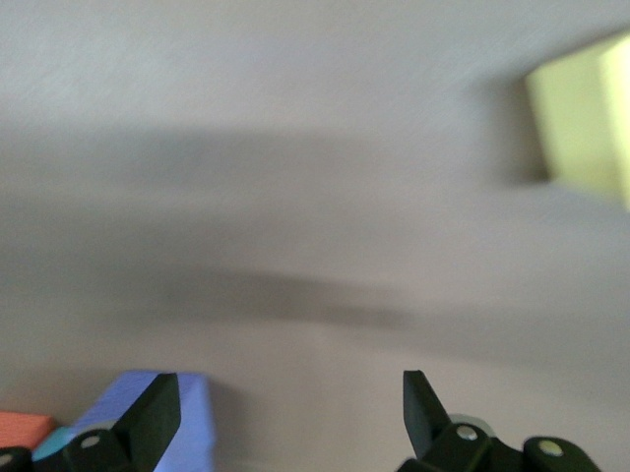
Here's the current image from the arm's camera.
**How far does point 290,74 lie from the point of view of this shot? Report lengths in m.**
0.204 metres

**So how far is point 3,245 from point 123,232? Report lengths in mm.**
91 millimetres

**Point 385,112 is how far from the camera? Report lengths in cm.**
20.4 centimetres

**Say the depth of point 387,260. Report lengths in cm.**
22.6 centimetres

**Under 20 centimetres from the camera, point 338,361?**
No

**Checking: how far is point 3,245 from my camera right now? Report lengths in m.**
0.257 metres

